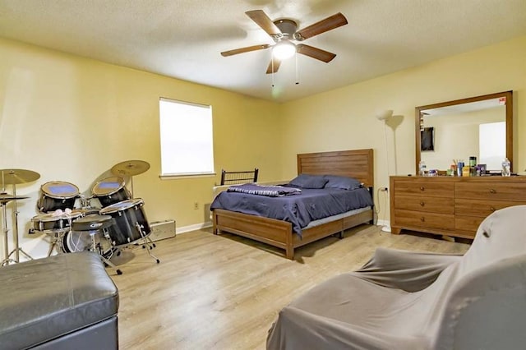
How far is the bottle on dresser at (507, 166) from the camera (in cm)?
304.9
